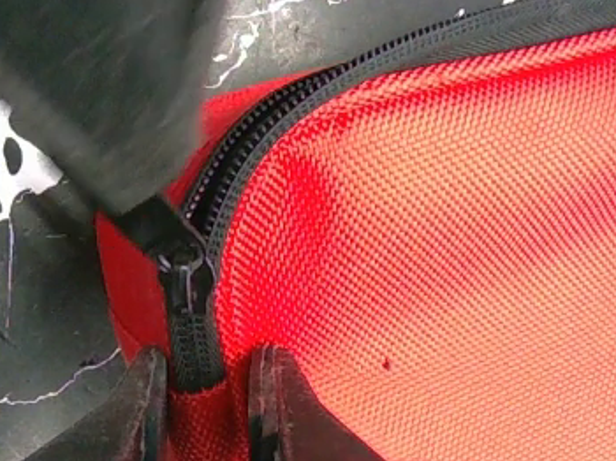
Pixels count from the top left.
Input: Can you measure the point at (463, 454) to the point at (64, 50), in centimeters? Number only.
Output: 13.1
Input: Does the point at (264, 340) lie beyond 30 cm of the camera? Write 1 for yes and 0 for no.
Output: 0
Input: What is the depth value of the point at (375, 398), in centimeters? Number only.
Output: 15.5
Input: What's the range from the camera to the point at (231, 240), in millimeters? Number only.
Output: 125
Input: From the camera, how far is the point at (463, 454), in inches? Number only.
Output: 6.5
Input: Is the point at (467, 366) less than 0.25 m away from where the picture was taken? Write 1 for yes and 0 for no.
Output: 1
